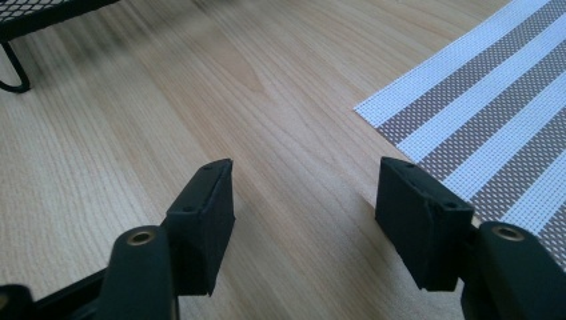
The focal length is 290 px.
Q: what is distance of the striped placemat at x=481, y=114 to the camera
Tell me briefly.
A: The depth is 0.131 meters.
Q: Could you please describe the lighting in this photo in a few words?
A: Soft, fairly even indoor lighting.
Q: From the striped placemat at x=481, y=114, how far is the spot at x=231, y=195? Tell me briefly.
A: They're about 0.118 meters apart.
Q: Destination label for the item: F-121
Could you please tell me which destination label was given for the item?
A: The destination label given for the item is F-121.
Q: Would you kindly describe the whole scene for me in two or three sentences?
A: A black two-fingered gripper reaches in from the bottom of the view over a light wood-grain surface. A woven mat with grey and white stripes lies at the right, and part of a black wire mesh object is visible in the top left corner.
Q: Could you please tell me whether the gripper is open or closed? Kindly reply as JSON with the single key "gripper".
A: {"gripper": "open"}
